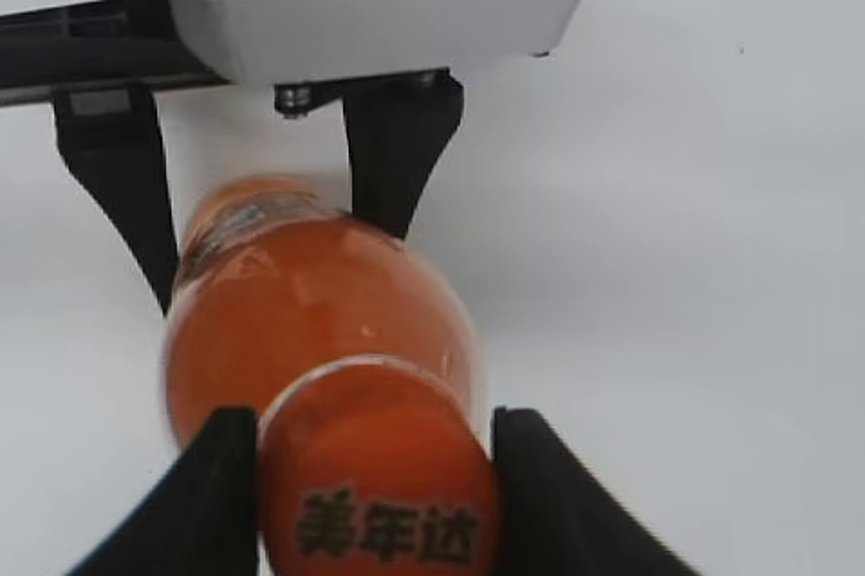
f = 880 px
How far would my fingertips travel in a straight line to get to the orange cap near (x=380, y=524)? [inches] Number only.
0.6
